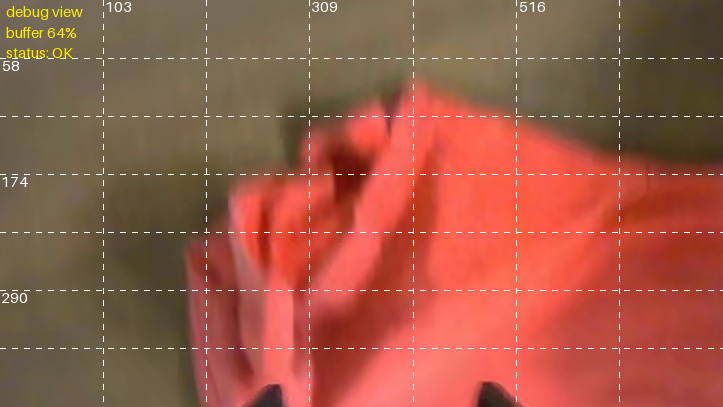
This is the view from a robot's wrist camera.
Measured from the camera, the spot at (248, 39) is twenty-five centimetres away.
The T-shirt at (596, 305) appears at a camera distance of twenty-five centimetres.
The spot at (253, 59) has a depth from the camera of twenty-five centimetres.
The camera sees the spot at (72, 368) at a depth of twenty-two centimetres.
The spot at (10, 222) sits twenty-three centimetres from the camera.
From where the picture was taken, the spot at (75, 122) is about twenty-four centimetres away.
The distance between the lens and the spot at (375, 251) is twenty-four centimetres.
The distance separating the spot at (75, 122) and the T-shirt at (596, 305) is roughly twenty-five centimetres.
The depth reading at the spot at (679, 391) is twenty-five centimetres.
